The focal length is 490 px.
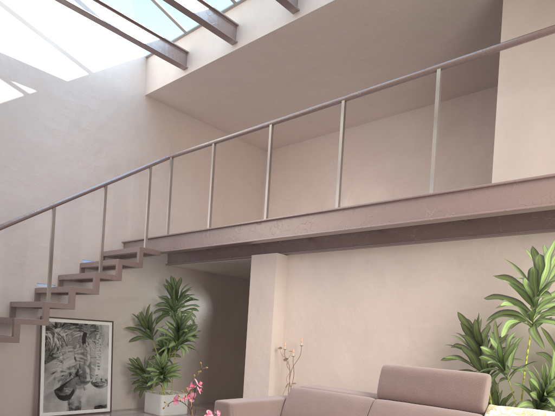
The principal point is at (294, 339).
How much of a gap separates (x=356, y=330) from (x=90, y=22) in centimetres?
507

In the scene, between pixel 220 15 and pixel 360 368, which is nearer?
pixel 360 368

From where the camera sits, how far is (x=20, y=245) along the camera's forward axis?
18.3 ft

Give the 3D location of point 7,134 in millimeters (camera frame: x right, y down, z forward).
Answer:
(-3163, -2258, 5418)

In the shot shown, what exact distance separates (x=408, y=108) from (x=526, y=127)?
292 centimetres

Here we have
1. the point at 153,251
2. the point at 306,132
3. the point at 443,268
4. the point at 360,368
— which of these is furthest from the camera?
the point at 306,132

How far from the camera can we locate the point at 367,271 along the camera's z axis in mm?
4839

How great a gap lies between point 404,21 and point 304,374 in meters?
3.65

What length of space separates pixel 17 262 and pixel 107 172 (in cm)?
165

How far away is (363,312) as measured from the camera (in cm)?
485

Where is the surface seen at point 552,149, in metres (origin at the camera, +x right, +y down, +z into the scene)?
(2.03, -1.49, 3.87)

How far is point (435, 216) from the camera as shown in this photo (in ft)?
11.9

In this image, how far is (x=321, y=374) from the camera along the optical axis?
516 centimetres

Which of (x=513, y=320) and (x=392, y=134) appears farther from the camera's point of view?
(x=392, y=134)

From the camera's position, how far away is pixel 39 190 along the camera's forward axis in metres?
5.70

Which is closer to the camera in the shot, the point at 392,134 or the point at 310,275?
the point at 310,275

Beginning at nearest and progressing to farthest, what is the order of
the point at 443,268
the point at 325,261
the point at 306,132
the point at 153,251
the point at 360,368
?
1. the point at 443,268
2. the point at 360,368
3. the point at 325,261
4. the point at 153,251
5. the point at 306,132

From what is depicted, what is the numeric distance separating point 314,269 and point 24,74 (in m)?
3.94

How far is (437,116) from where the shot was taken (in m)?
3.65

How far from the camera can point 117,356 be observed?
21.4 ft

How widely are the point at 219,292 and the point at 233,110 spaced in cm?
265

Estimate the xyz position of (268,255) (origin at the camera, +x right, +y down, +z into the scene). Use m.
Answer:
(-0.29, -0.93, 5.48)

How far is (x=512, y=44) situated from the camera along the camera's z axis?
3.31 meters
